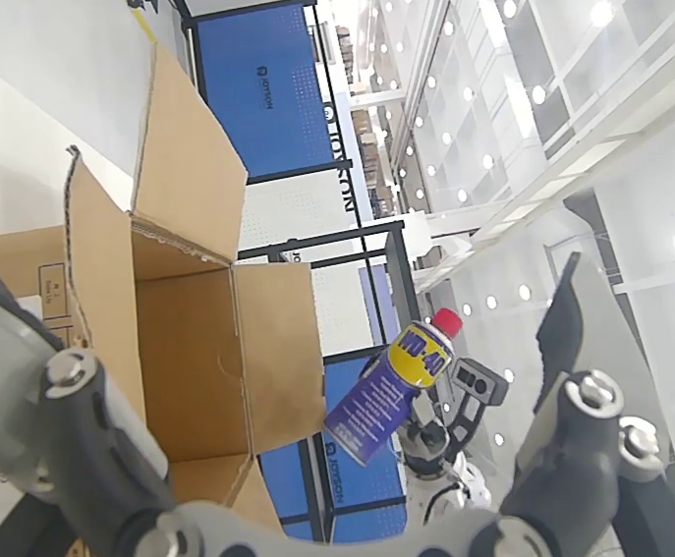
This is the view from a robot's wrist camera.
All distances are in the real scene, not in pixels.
(1) What is the distance between pixel [115, 21] and pixel [68, 102], measured point to point? Answer in a sentence.
Solution: The segment joining pixel [115, 21] and pixel [68, 102] has a length of 0.85 m.
(2) Who's farther from the camera here, pixel [39, 354] or pixel [496, 309]? Answer in a sentence.
Solution: Out of pixel [39, 354] and pixel [496, 309], the one further from the camera is pixel [496, 309].
(3) Judging from the image, how far is pixel [39, 354] from pixel [18, 50]? Answer in a sentence.
Solution: The direct distance between pixel [39, 354] and pixel [18, 50] works out to 1.90 m.
(4) Find the depth of pixel [18, 50]. Tell me briefly.
Solution: Pixel [18, 50] has a depth from the camera of 1.48 m.
(5) What's the distance to pixel [587, 509] from the camera position? Answer in a sentence.
Solution: Seen from the camera, pixel [587, 509] lies at a depth of 0.07 m.
(6) How far from the camera would you say pixel [584, 165] is? Tell me briefly.
Solution: Pixel [584, 165] lies at roughly 5.26 m from the camera.
(7) Say which is nearer to the lens: pixel [68, 102] or pixel [115, 21]. Answer in a sentence.
Solution: Comparing pixel [68, 102] and pixel [115, 21], the smaller distance from the camera belongs to pixel [68, 102].
